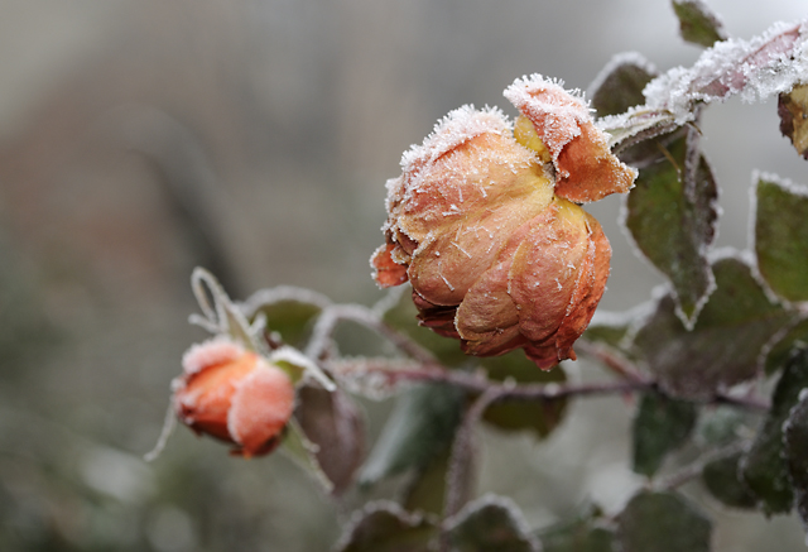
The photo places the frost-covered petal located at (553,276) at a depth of 14 cm.
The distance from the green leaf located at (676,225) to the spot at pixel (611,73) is 4 cm.
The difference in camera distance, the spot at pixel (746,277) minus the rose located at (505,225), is 8 cm.
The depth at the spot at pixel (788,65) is 14 cm.
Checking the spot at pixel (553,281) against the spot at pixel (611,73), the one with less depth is the spot at pixel (553,281).
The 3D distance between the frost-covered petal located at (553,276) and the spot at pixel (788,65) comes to 6 cm.
